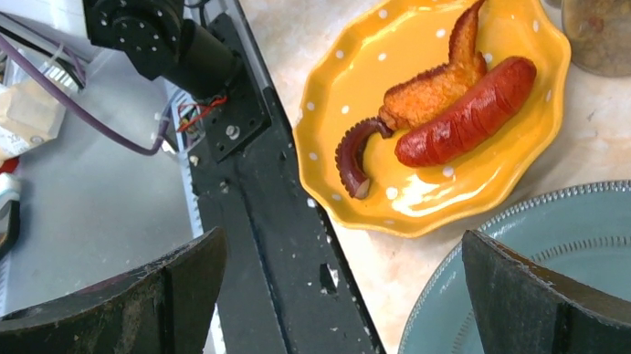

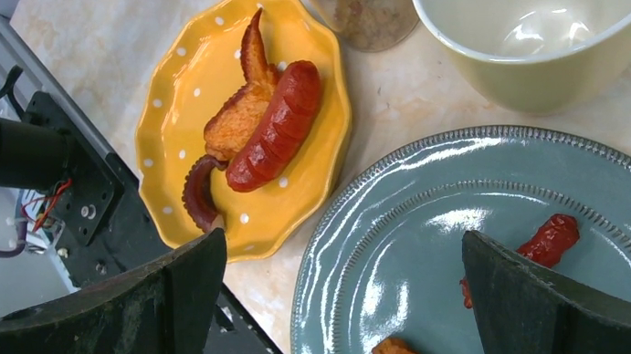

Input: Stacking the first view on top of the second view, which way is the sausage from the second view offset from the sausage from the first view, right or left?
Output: left
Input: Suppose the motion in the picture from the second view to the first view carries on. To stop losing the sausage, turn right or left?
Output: right
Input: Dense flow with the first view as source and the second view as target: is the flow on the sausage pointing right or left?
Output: left
